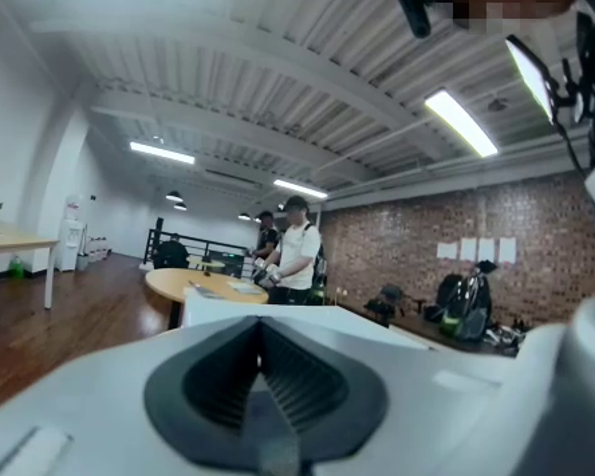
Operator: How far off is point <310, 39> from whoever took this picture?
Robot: 120.2 cm
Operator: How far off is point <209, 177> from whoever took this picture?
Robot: 384.0 cm
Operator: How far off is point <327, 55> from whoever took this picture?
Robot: 134.7 cm
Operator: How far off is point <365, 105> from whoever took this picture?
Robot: 161.4 cm
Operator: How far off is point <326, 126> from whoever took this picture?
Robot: 244.2 cm
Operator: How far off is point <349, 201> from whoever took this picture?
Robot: 427.5 cm
